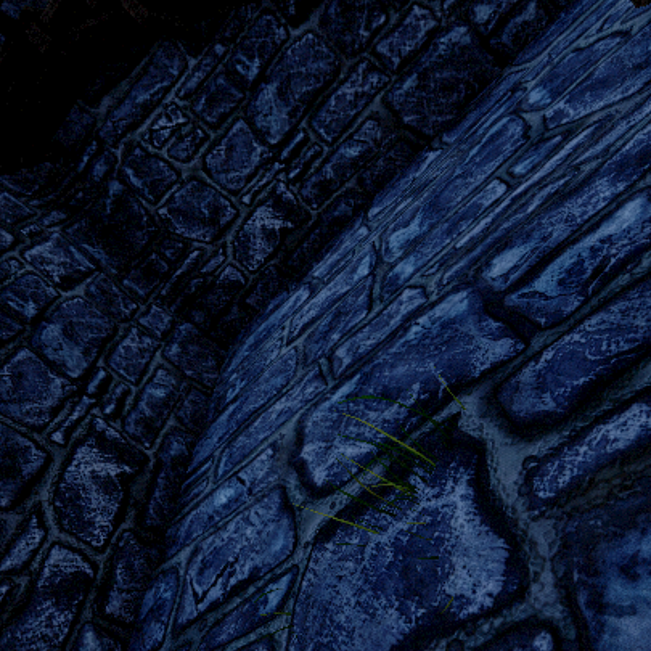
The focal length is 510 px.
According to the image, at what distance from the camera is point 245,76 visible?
19.1ft

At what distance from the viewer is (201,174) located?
6216mm

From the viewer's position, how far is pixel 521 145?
3.93 m

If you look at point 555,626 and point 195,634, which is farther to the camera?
point 195,634

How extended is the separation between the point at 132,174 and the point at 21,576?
4724 millimetres

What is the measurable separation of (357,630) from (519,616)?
64 cm

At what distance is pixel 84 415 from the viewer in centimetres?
410

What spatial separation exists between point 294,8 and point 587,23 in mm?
2791

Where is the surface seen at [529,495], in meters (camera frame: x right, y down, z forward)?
(0.67, 0.57, 1.71)

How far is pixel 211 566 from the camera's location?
2.97 metres

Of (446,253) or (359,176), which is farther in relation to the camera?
(359,176)

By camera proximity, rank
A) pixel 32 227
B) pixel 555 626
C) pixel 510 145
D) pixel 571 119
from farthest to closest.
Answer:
pixel 32 227
pixel 510 145
pixel 571 119
pixel 555 626

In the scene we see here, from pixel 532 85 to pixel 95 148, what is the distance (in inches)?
185

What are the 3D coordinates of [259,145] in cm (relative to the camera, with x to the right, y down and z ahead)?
(-79, -208, 611)

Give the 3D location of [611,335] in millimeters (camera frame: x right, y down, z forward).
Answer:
(1038, 43, 1955)

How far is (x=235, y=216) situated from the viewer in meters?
6.43

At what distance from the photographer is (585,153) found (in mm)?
3100

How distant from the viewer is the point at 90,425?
13.4ft

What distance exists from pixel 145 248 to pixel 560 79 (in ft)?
15.7

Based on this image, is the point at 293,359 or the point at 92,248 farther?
the point at 92,248

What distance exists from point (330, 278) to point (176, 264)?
238 cm

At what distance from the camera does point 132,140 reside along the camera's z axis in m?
6.04

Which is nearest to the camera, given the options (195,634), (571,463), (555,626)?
(555,626)
